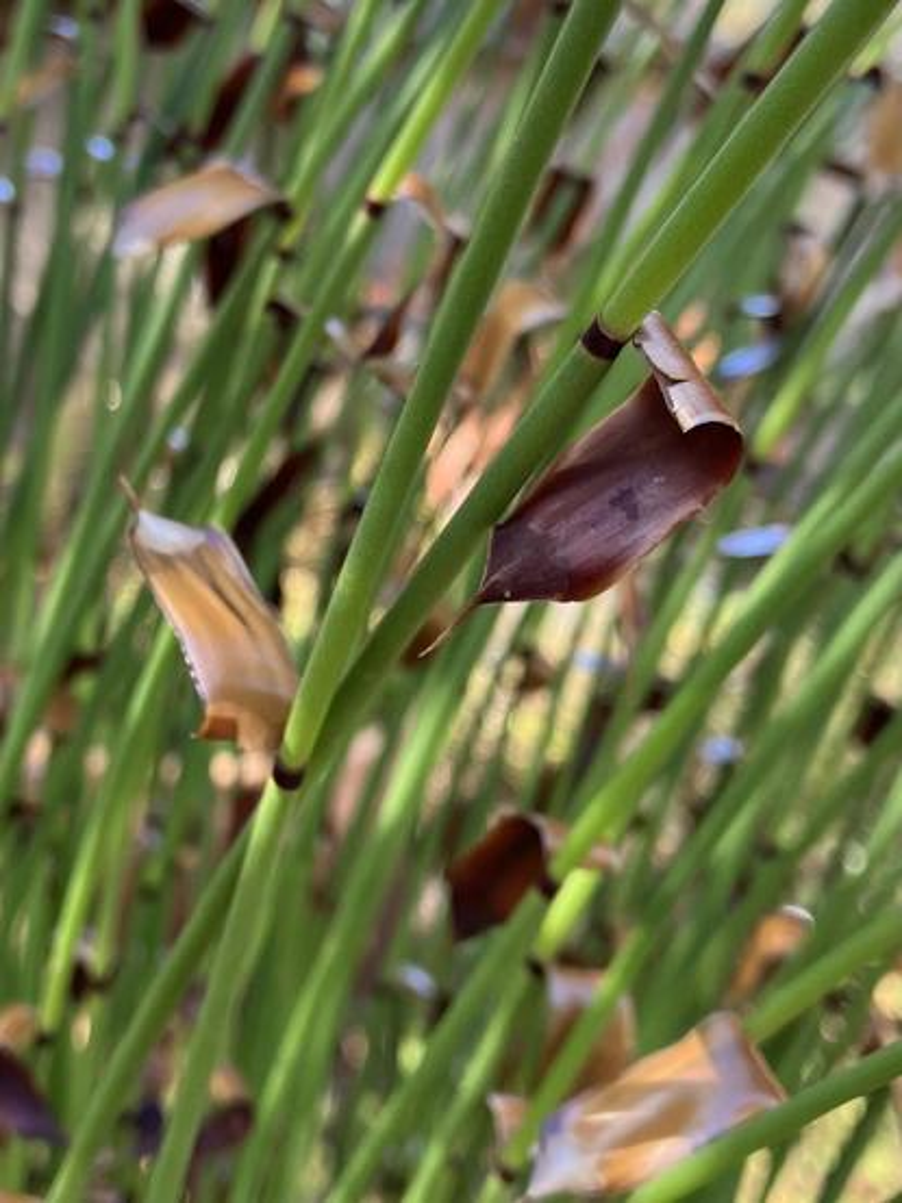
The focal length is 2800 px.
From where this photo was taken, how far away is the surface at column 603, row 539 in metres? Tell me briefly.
About 0.253 meters from the camera.
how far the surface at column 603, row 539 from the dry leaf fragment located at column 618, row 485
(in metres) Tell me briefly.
The distance is about 0.005 meters.
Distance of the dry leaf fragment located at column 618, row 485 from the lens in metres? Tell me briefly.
Close to 0.255 meters.
